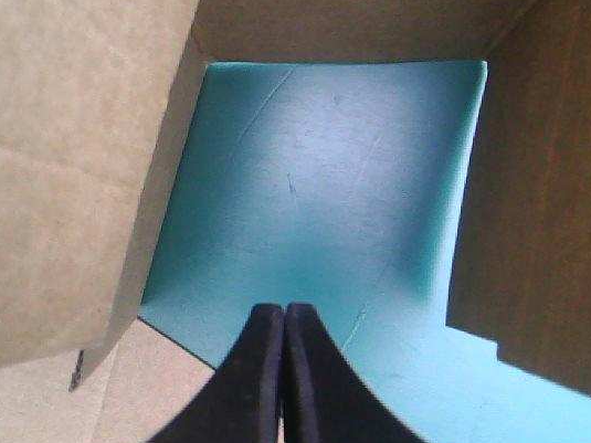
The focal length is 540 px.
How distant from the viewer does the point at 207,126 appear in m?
0.21

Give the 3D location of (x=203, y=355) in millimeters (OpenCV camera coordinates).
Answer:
(-34, 49, 203)

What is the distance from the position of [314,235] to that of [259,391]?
4.88 inches

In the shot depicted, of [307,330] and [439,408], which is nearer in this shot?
[307,330]

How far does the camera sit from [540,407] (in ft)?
0.65

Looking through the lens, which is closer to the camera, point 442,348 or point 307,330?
point 307,330

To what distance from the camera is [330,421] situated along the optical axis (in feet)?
0.25

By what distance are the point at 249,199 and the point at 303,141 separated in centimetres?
3.0

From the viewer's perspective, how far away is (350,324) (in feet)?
0.67

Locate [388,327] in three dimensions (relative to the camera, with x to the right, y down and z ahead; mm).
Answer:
(34, 39, 203)

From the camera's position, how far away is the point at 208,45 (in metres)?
0.20

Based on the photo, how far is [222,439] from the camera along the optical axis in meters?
0.07

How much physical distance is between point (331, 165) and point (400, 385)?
0.274 feet

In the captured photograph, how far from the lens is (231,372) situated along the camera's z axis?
8.9 cm

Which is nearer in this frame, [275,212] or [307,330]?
[307,330]

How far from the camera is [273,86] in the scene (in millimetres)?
207

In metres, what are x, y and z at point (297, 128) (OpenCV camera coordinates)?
(0.001, -0.035, 0.206)

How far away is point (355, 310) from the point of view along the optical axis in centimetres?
20.3

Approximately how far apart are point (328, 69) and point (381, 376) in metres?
0.12

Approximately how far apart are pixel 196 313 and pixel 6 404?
0.08 m

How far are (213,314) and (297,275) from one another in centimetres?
3.4
